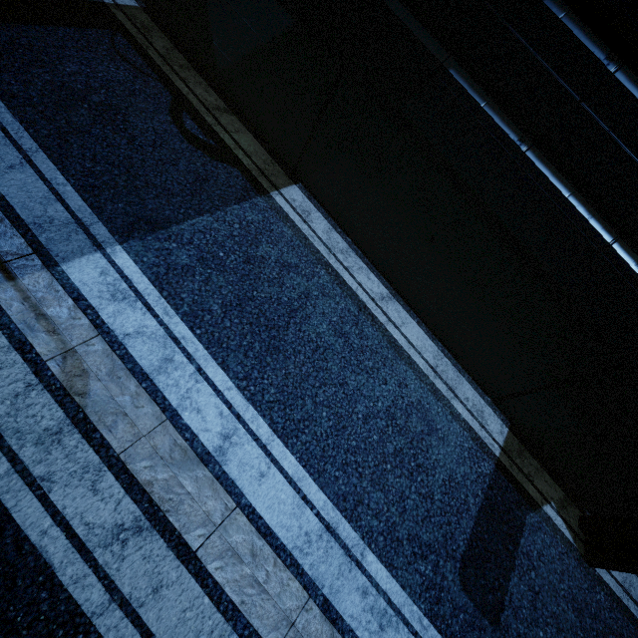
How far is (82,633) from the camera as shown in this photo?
8.76ft

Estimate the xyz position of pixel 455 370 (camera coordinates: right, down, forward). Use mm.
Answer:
(2616, 987, 6133)

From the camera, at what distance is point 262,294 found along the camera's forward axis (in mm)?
4934

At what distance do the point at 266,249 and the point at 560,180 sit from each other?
411 cm

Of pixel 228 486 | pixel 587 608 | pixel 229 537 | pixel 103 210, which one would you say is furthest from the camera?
pixel 587 608

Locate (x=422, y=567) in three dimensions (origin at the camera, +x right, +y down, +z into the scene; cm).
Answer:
(135, 326, 419)

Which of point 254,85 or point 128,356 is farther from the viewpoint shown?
point 254,85

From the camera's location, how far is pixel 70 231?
4.05m

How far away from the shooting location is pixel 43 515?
2.87 meters

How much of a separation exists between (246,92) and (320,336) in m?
5.07

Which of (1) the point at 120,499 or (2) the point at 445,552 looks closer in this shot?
(1) the point at 120,499

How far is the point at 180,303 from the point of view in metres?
4.29

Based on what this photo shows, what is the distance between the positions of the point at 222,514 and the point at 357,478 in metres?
1.79

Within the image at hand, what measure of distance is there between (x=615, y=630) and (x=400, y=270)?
682cm

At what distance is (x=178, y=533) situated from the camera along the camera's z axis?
324 cm

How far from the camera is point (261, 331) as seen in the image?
183 inches

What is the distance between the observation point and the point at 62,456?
10.2 ft

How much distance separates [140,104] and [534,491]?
9704mm

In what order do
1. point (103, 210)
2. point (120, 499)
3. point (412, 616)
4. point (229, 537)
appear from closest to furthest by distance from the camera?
point (120, 499) < point (229, 537) < point (412, 616) < point (103, 210)

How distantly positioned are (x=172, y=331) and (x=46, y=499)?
1996 mm

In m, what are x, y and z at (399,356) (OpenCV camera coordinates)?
(1.42, 0.66, 5.64)

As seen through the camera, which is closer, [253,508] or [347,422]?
[253,508]

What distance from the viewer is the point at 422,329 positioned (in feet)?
20.4
